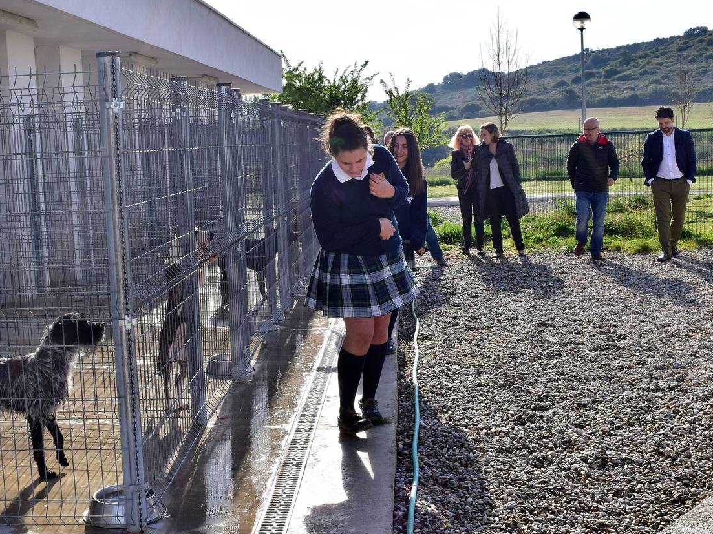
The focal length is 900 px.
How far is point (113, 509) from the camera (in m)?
4.145
